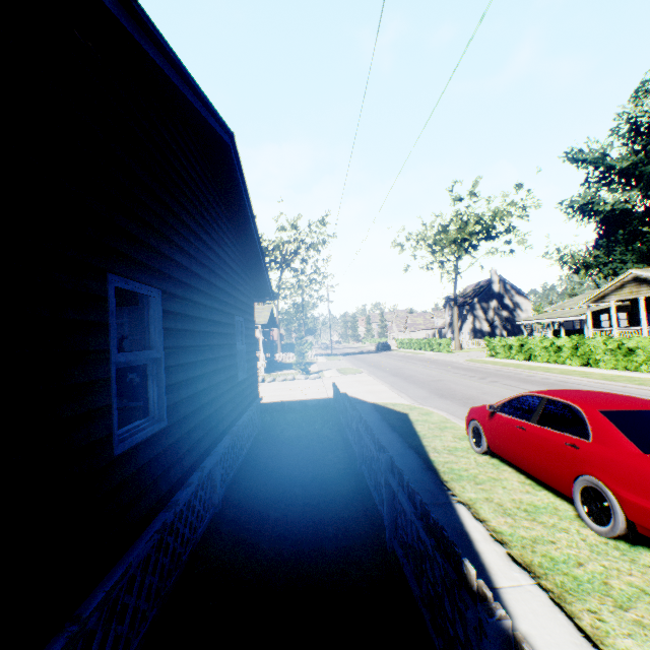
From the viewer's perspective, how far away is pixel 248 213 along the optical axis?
770cm

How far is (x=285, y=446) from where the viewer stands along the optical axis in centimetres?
886

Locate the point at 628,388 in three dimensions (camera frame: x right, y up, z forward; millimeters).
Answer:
(12491, -2615, 13391)

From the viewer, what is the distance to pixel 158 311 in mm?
3811

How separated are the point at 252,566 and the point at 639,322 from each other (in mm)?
39704

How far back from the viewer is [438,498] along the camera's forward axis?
17.7 ft

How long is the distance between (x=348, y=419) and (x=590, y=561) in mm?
5542

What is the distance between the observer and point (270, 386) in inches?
826

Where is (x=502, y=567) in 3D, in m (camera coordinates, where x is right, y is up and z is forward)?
(2.04, -2.79, 3.75)

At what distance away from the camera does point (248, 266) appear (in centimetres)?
1001

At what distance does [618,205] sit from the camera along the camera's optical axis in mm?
50531

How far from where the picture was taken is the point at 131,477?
3043 millimetres

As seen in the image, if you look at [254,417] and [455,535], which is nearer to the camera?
[455,535]

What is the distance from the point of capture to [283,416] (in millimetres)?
12242

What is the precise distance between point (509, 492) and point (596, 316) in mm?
40529

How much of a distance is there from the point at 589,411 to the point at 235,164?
287 inches

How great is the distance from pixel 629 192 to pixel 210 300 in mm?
70765

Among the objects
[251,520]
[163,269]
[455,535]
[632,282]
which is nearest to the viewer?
[163,269]

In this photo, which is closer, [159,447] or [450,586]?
[450,586]

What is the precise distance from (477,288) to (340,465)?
5604cm

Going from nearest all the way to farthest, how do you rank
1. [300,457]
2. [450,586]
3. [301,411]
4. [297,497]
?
[450,586]
[297,497]
[300,457]
[301,411]

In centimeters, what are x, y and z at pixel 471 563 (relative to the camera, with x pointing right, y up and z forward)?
(174, -282, 384)

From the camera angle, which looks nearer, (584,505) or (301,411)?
(584,505)
